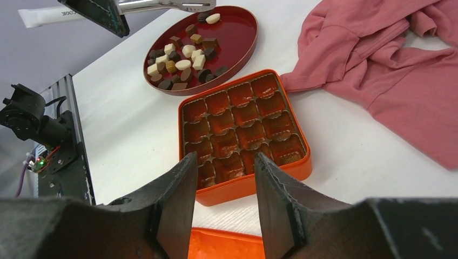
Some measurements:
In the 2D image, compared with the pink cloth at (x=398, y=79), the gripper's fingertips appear lower.
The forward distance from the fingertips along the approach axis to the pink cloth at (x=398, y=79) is 205 millimetres.
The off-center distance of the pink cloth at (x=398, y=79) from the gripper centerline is 265 millimetres to the right.
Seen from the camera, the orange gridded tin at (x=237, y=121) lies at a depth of 388 millimetres.
